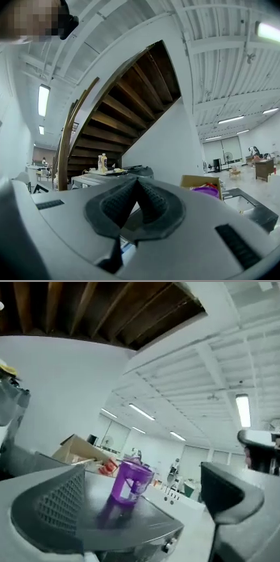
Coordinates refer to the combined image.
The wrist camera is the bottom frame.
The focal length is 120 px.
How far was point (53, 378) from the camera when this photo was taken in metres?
1.25

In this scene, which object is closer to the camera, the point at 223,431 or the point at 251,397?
the point at 251,397

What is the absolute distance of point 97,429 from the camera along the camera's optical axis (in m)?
7.47

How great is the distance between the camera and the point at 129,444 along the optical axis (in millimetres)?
8062

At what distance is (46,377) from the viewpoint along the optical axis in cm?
119.0

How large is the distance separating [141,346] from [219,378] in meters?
1.40

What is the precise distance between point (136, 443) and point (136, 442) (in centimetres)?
7.5

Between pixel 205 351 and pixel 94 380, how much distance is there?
5.112 ft

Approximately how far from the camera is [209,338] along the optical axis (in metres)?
1.04

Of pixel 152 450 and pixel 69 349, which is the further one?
pixel 152 450

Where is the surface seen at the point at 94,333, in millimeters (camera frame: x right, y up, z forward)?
(-599, 1090, 1260)

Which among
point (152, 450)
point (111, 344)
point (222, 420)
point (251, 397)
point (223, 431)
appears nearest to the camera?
point (111, 344)

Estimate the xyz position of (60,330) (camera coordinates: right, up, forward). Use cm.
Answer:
(-102.1, 110.9, 113.9)

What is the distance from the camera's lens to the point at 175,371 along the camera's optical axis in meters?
2.19

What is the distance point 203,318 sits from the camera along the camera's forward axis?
2.836ft

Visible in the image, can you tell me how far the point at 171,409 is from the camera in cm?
379.7

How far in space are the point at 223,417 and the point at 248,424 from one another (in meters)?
0.89
